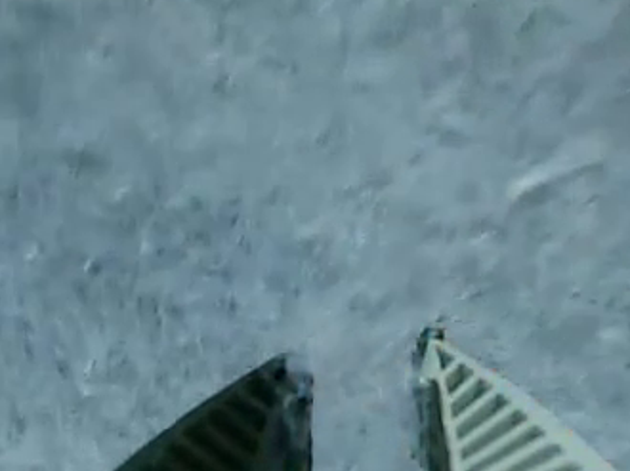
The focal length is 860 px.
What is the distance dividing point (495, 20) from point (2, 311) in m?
0.11

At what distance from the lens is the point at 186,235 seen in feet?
0.54

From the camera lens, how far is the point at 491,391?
115 millimetres

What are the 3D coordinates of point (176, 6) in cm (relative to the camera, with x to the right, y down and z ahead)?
(-2.6, -4.3, 16.3)

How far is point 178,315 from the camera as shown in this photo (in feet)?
0.54

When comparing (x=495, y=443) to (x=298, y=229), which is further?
(x=298, y=229)

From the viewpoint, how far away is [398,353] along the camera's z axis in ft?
0.52

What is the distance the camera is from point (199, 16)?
16.2cm

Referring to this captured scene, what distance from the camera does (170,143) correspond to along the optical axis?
0.16m

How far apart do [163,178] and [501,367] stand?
0.236 ft

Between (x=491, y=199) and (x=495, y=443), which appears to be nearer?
(x=495, y=443)

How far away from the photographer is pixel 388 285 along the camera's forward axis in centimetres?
15.8

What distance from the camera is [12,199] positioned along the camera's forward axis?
168 mm

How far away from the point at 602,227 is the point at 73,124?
0.10 m

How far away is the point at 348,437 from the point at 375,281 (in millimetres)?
30

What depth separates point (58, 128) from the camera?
0.546 ft

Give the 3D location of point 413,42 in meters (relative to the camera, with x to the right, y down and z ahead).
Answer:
(0.018, -0.035, 0.156)

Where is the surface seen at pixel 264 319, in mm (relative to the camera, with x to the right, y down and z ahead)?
(-9, 16, 161)

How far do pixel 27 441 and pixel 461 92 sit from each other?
106mm
